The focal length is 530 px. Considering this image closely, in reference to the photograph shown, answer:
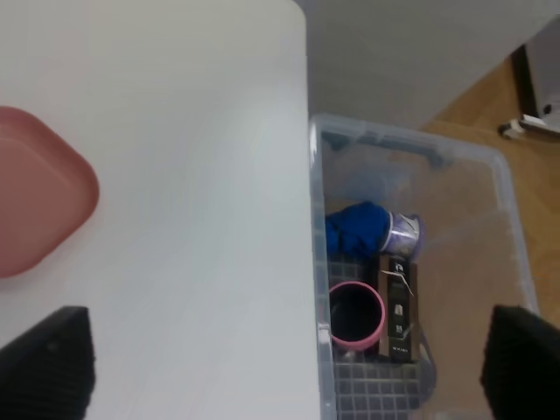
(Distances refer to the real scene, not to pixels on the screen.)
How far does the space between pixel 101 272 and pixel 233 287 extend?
4.65 inches

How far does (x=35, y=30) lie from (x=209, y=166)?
21.3 centimetres

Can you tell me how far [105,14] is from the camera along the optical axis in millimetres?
556

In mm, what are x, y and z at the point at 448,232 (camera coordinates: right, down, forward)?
(243, 27, 754)

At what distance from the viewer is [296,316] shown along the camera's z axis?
50.6 cm

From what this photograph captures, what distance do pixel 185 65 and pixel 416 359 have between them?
0.508 meters

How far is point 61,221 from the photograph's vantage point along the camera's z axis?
458 millimetres

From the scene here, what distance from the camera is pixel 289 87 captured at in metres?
0.610

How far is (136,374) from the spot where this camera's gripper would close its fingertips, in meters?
0.353

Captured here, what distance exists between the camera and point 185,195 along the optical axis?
0.512m

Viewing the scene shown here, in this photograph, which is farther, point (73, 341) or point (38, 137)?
point (38, 137)

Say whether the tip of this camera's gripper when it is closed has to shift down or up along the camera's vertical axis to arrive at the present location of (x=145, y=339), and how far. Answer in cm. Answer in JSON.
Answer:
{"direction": "down", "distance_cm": 7.7}

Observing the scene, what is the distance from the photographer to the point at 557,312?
1475mm

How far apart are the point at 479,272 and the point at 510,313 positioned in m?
0.630

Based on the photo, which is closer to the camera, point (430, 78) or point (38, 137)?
point (38, 137)

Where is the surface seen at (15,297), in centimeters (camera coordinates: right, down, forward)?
(-21.0, 6.7, 42.5)

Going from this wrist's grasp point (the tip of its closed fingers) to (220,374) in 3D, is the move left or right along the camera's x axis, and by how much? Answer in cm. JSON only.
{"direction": "left", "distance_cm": 5.5}

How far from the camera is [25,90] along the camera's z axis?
1.619 feet

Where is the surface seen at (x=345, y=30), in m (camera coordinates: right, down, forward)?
(0.095, -0.257, 0.745)

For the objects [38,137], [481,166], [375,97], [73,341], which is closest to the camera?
[73,341]

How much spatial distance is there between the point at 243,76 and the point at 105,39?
0.485 ft

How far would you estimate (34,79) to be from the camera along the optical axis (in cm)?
50.1

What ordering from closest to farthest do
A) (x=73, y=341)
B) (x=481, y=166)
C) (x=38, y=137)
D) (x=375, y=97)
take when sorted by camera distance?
(x=73, y=341)
(x=38, y=137)
(x=481, y=166)
(x=375, y=97)

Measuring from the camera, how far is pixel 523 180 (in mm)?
1623

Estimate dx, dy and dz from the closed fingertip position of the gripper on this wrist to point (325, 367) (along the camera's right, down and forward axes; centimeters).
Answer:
(4.0, 11.5, 38.1)

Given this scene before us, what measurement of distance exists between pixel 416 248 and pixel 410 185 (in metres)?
0.099
